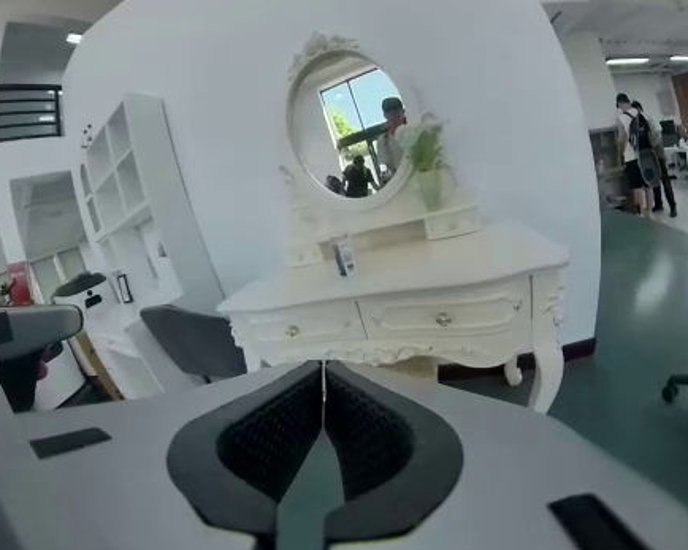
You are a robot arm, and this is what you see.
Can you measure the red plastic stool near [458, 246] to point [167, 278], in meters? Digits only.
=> No red plastic stool in this image.
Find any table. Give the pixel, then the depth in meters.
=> [397, 286], 0.545 metres
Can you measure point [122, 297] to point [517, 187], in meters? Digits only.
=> 2.299
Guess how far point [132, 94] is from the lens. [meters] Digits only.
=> 0.802
